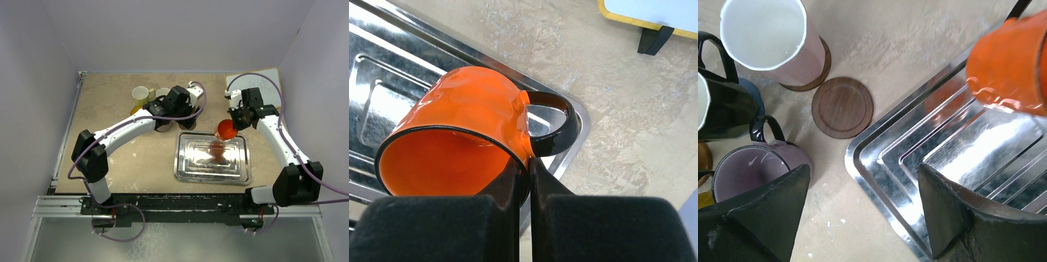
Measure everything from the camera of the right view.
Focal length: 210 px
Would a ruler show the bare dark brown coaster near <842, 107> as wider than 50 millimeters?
yes
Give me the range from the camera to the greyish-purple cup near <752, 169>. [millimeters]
That's 282 millimeters.
